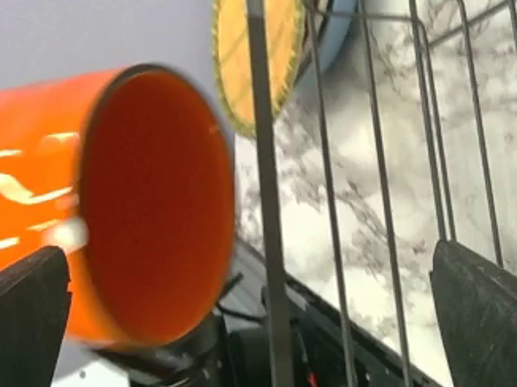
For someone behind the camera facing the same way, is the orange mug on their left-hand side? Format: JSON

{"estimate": "yes"}

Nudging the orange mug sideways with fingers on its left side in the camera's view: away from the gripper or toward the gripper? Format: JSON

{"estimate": "toward the gripper"}

